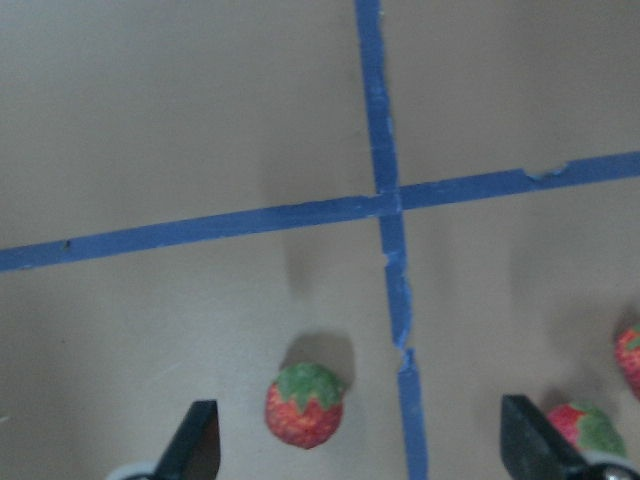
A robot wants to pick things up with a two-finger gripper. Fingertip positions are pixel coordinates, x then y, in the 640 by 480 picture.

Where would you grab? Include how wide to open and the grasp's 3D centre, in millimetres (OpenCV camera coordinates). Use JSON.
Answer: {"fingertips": [[244, 379], [368, 402]], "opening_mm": 53, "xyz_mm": [-6, 63, 195]}

